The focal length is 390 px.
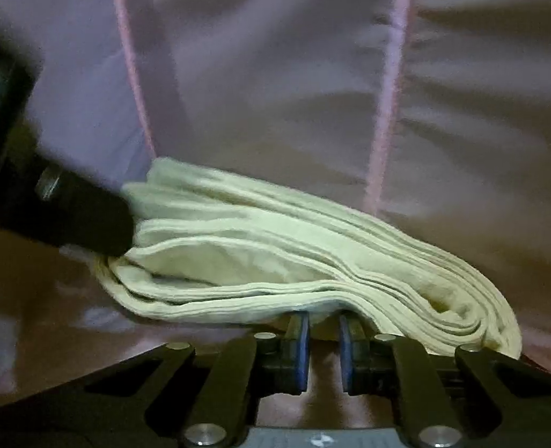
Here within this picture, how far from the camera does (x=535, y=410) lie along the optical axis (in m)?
0.052

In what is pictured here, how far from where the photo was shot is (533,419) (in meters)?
0.050

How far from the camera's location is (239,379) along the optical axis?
73 mm

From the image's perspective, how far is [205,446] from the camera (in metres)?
0.055

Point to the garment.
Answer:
[280, 258]

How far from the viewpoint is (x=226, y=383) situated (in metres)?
0.071
